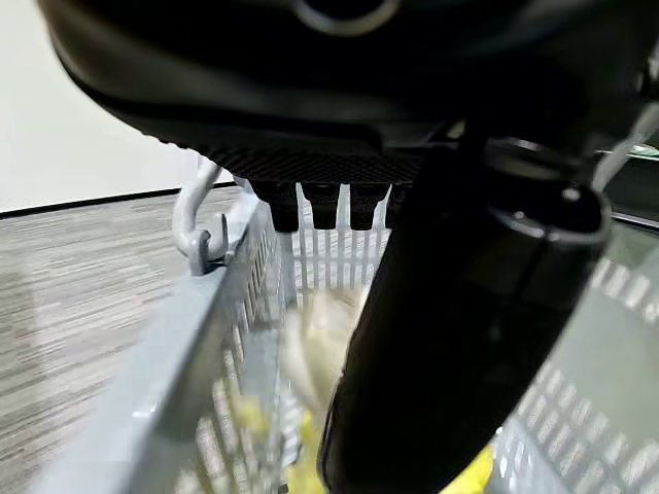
Could you figure out which of the point at (207, 305) and the point at (103, 443) is farther away?
=> point at (207, 305)
Along the viewing direction, how far away is the point at (32, 455) in centimetres? Digits only.
=> 67.4
Would you say the point at (460, 468) sits under 3 cm away from the camera?
=> nope
Which is nearer in depth, the point at (374, 328) or the point at (163, 60)?
=> point at (163, 60)
depth from camera for the point at (145, 451)
[centimetres] Digits only.
=> 7.6
